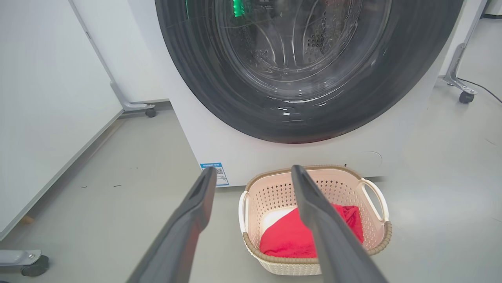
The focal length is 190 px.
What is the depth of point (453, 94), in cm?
86.4
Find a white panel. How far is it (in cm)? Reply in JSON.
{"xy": [50, 98], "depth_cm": 65.4}
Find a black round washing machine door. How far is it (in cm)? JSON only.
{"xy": [219, 98], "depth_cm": 37.5}
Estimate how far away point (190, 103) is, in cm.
41.7
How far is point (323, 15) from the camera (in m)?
0.341
